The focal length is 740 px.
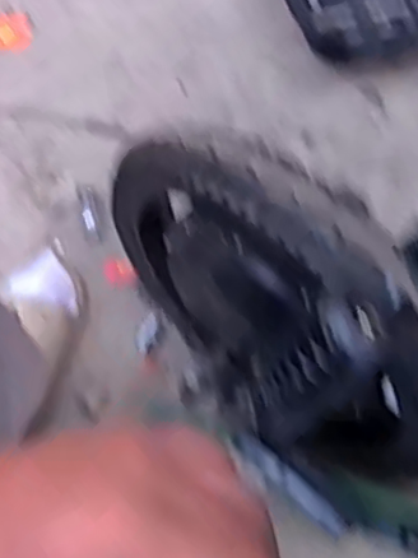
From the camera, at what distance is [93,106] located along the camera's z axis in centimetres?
99.1

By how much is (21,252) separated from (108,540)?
2.231 ft

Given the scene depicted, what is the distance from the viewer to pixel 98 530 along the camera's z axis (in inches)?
10.80

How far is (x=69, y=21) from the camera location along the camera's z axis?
1.013 m

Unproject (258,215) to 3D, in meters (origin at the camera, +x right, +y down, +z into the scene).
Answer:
(0.035, -0.047, 0.552)

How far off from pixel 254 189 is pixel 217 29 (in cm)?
57.6

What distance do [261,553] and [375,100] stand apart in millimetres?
833

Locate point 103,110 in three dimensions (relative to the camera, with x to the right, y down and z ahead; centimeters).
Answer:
(-14.2, -22.9, 99.0)

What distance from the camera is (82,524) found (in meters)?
0.276

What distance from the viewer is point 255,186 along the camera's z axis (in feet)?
1.799

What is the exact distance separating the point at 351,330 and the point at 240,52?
0.714 metres

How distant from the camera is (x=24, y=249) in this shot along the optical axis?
0.914 m

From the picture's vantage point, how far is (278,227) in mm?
543

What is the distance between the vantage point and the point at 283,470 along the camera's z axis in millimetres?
625

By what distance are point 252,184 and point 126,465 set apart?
0.989 feet

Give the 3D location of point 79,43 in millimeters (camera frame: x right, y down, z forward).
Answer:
(-181, -331, 1006)

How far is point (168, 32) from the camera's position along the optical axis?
103.5 centimetres

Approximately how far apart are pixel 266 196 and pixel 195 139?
89 mm
